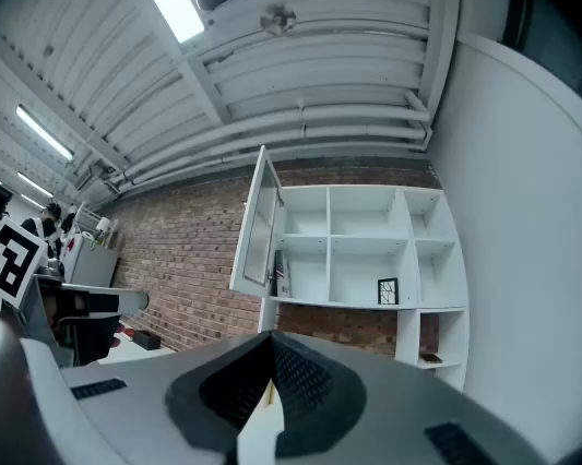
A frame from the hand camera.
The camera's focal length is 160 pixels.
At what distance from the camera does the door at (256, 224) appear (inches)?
24.5 inches, roughly.
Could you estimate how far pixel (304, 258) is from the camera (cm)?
I'd say 98.7 centimeters.
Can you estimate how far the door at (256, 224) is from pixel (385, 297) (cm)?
Roughly 76.5 centimeters in a straight line.
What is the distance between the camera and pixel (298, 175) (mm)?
1420 millimeters or so.
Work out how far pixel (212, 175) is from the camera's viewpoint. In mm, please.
The depth is 1656 millimeters.
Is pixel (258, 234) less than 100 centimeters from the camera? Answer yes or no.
Yes
